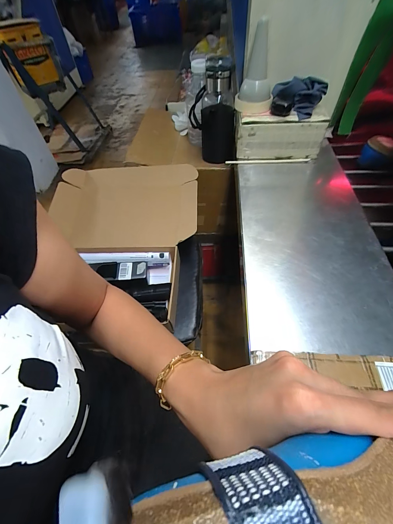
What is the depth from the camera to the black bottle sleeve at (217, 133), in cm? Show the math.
Opposite edges: (218, 103), (218, 164)
Actual size across the view: about 17.5 cm
Size in the image = 164 - 103 = 61 px
Focal length: about 250 px
Distance = focal length * actual size / size in the image = 250 * 17.5 / 61 = 71.7 cm
